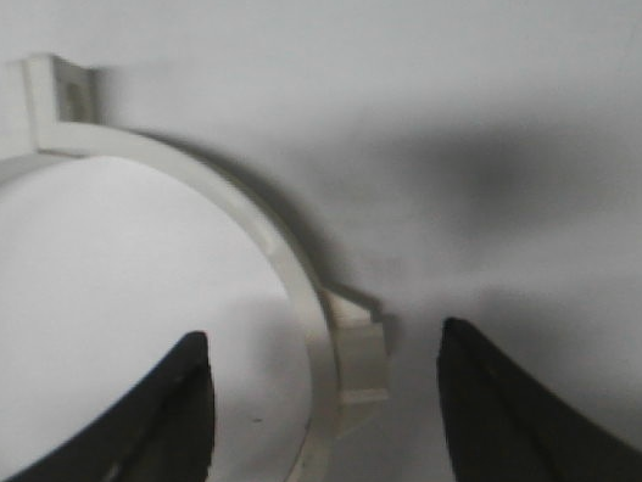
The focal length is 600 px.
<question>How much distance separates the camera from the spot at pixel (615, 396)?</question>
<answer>about 6.0 inches</answer>
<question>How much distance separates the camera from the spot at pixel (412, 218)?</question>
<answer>about 5.9 inches</answer>
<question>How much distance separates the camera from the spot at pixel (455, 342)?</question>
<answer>about 4.1 inches</answer>
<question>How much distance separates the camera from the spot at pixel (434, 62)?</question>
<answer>about 5.8 inches</answer>
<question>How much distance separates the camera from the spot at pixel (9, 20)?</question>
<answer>about 5.9 inches</answer>
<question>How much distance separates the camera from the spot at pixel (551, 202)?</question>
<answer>about 5.9 inches</answer>
